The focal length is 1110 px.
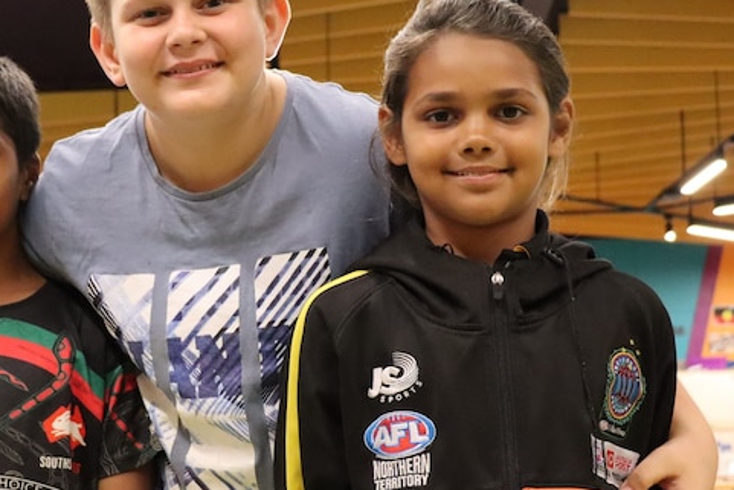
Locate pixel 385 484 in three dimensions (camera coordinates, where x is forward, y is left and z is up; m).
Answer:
(1.18, -0.02, -0.26)

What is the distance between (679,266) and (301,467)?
13.7m

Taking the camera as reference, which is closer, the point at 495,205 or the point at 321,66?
the point at 495,205

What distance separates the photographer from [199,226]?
1.44 meters

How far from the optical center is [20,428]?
52.4 inches

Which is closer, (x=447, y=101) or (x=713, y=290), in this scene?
(x=447, y=101)

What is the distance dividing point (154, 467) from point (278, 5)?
0.65m

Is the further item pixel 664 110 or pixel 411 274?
pixel 664 110

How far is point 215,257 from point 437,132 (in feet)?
1.07

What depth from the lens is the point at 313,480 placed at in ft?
3.99

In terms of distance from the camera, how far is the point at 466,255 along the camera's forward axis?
1.36m

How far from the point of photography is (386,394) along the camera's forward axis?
1217 mm

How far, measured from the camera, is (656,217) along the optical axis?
13.7 m

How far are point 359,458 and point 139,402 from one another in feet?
1.24

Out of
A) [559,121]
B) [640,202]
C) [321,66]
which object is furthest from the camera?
[640,202]

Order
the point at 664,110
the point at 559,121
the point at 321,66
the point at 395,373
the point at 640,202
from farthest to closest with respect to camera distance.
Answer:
the point at 640,202
the point at 664,110
the point at 321,66
the point at 559,121
the point at 395,373

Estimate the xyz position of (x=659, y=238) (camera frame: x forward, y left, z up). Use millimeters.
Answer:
(14100, -3618, 62)

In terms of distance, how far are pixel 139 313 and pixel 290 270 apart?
202 mm

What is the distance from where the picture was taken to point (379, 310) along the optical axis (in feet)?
4.11

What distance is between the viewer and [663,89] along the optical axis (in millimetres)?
8654

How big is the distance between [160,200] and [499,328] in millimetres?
502

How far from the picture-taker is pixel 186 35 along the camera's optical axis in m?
1.35

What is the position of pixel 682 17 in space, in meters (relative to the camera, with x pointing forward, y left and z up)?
(7.19, -1.96, 1.41)
